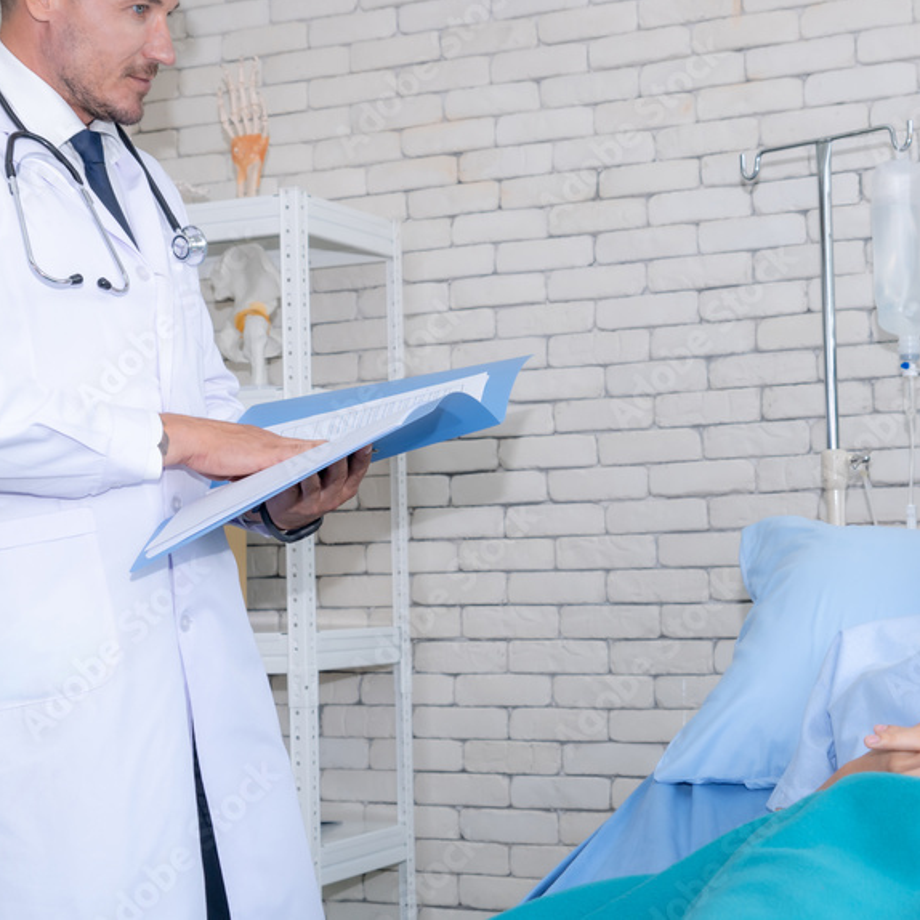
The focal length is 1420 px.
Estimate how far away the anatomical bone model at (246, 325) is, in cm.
299.0
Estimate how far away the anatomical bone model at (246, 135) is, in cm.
323.6
